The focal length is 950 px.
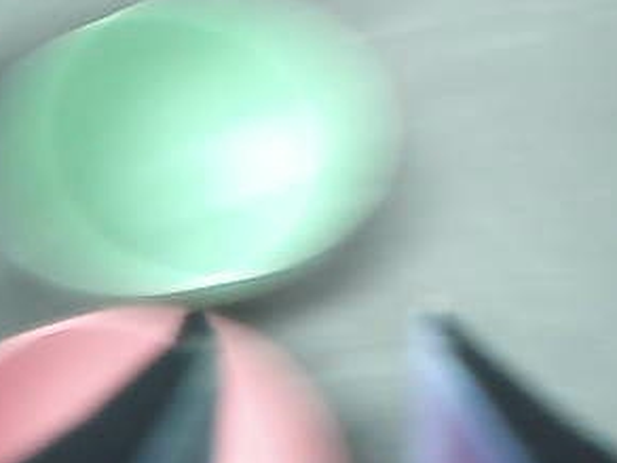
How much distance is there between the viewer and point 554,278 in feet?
1.522

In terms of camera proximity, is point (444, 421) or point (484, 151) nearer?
point (444, 421)

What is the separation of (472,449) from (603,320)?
0.383m

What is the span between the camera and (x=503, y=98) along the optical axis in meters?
0.514

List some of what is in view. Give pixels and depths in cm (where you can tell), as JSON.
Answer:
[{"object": "red bowl", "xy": [32, 436]}, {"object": "green bowl", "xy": [180, 140], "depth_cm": 45.4}]

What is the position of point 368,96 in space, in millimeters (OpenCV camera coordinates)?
(32, -72, 505)

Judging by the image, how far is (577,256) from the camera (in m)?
0.471

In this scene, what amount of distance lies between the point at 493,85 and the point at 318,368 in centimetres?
19.4

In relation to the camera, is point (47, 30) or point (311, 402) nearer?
point (311, 402)

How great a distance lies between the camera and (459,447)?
9.4 centimetres

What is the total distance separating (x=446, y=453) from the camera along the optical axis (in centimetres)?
9.2

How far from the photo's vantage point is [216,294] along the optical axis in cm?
37.2

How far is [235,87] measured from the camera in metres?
0.453

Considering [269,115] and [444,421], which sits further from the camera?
[269,115]

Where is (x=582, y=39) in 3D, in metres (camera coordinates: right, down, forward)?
(0.159, -0.111, 0.543)

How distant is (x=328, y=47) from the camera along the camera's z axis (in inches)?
20.40

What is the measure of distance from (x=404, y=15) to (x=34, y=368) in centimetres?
29.2

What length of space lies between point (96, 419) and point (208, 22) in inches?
14.37
